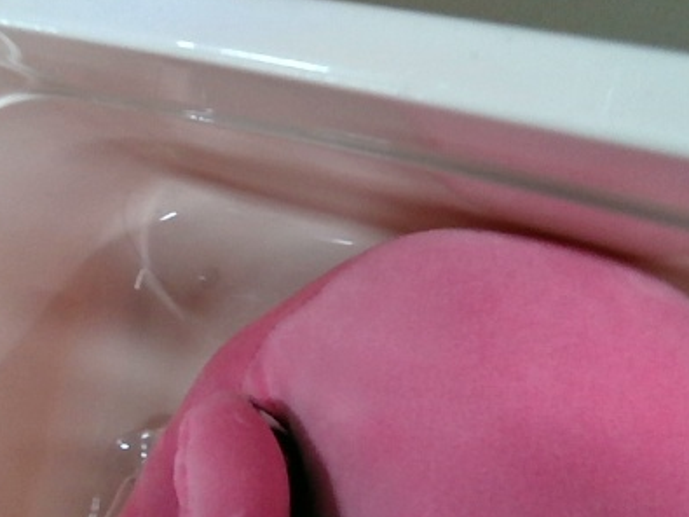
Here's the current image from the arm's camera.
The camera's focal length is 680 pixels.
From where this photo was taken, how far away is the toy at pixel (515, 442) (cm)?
approximately 12.5 cm
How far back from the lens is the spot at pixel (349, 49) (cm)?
approximately 9.2 cm
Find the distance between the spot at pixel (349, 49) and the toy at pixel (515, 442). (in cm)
approximately 7.6 cm
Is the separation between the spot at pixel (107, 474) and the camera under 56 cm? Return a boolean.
true
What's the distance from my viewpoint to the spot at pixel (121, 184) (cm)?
approximately 23.9 cm
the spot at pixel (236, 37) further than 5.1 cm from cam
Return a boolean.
true
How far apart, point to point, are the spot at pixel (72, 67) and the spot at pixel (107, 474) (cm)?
approximately 18.1 cm
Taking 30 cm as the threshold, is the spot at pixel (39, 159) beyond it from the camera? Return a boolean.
false
